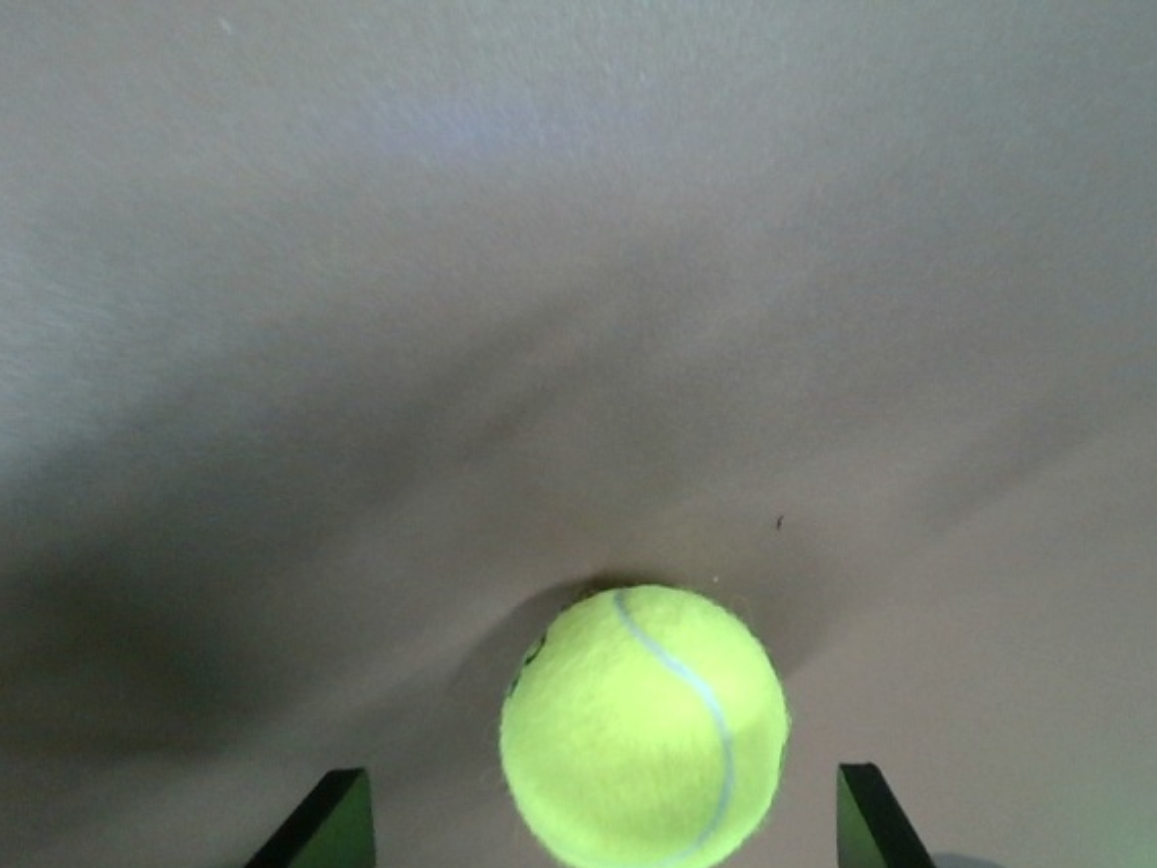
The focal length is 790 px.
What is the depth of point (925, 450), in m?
0.212
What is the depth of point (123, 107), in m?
0.145
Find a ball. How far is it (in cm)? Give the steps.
Location: (645, 715)
Edges: (578, 602), (710, 867)
Size in pixels = √((710 - 578)² + (867 - 602)²) = 296 px
Actual size ≈ 6.6 cm
Depth = focal length × actual size / size in pixels = 790 × 6.6 / 296 = 17.6 cm
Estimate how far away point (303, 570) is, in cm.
18.9
